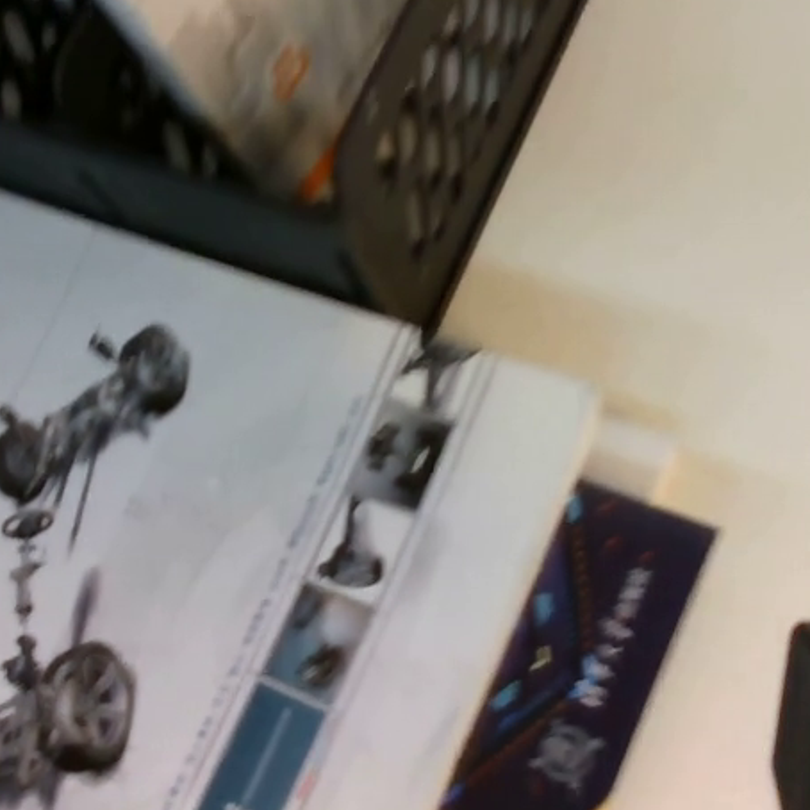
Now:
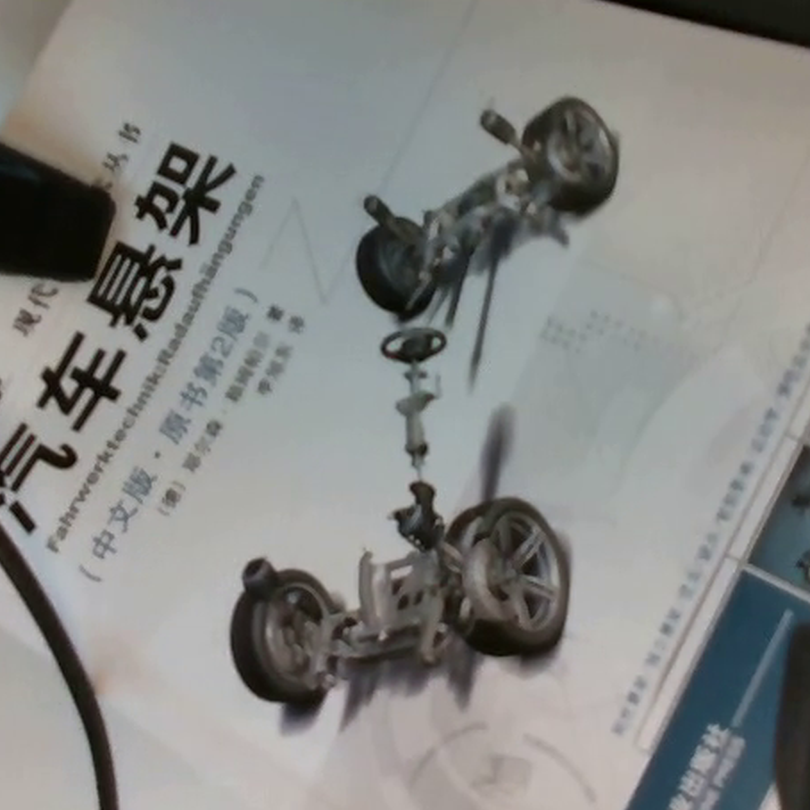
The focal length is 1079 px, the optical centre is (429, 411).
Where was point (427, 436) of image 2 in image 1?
[32, 597]
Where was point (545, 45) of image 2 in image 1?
[140, 294]
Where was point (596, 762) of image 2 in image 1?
out of view
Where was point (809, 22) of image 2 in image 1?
[306, 287]
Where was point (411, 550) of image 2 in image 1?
[15, 693]
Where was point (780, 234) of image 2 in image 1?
[294, 432]
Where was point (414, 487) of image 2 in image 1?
[20, 640]
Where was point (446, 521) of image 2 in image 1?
[43, 666]
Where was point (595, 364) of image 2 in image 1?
[164, 531]
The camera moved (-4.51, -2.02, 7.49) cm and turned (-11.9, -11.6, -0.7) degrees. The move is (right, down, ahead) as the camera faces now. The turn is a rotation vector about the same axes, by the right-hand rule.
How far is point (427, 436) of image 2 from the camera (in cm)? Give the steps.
Match in image 1: (32, 597)
Lens distortion: small
Corrected for the turn = (32, 597) rotated by (11.9, 11.6, 0.7) degrees = (269, 363)
Shift in x = 269 - 427 = -158 px
Pixels from centre = 269 - 429 = -160 px
Depth = (focal length * move right - pixels from centre * move ahead) / shift = (1079 * (-4.51) - (-160) * 7.49) / (-158) = (-4866.29 - (-1198.4)) / (-158) = -3667.89 / (-158) = 23.2 cm
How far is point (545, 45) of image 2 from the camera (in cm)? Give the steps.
Match in image 1: (140, 294)
Lens distortion: small
Corrected for the turn = (140, 294) rotated by (11.9, 11.6, 0.7) degrees = (361, 64)
Shift in x = 361 - 545 = -184 px
Pixels from centre = 361 - 429 = -68 px
Depth = (focal length * move right - pixels from centre * move ahead) / shift = (1079 * (-4.51) - (-68) * 7.49) / (-184) = (-4866.29 - (-509.32)) / (-184) = -4356.97 / (-184) = 23.7 cm
